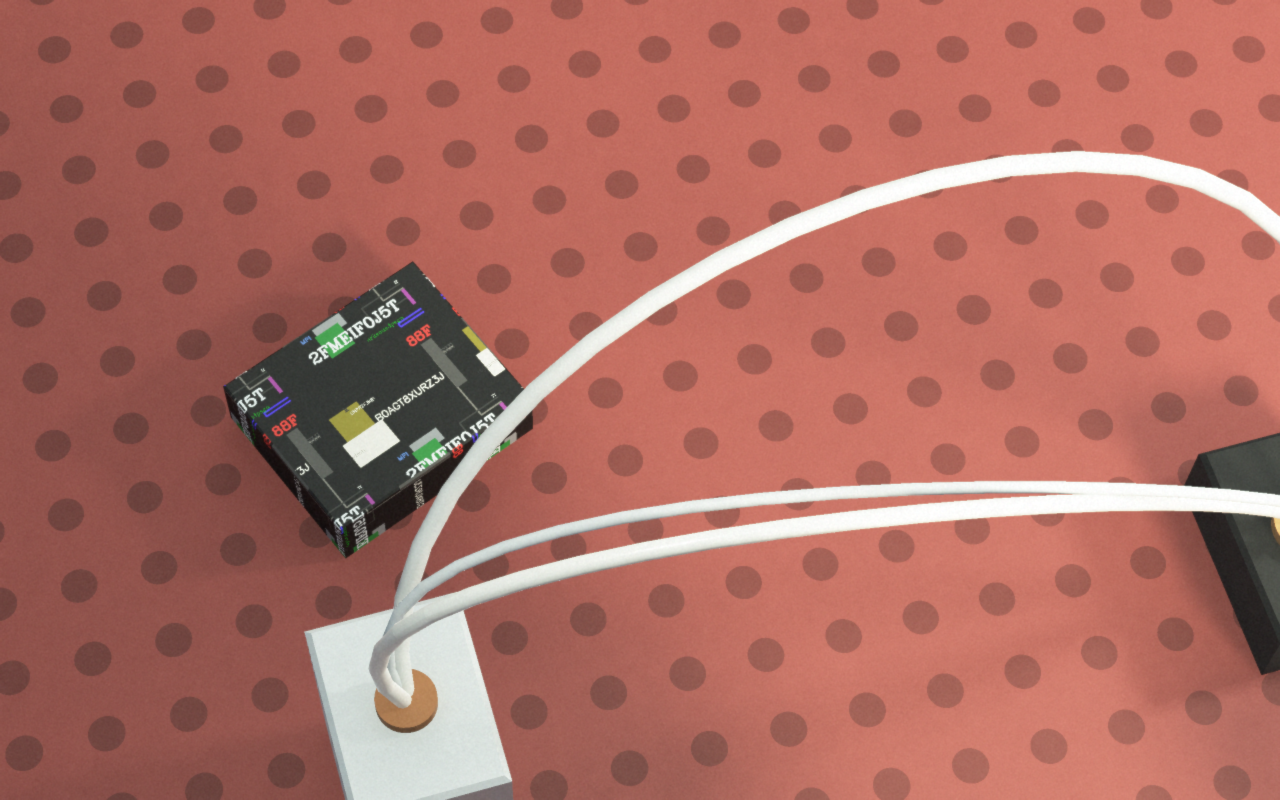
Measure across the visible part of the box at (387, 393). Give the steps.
Actual size ≈ 9.1 cm
Endpoints: (282, 479), (469, 327)
Size in pixels = √((469 - 282)² + (479 - 327)²) = 241 px
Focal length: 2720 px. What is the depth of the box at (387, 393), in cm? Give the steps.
Depth = focal length · actual size / size in pixels = 2720 · 9.1 / 241 = 102.7 cm
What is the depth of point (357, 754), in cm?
87.9
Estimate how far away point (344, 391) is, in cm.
101.6
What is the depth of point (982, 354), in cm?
106.0
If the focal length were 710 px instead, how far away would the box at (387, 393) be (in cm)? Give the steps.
Depth = focal length · actual size / size in pixels = 710 · 9.1 / 241 = 26.8 cm
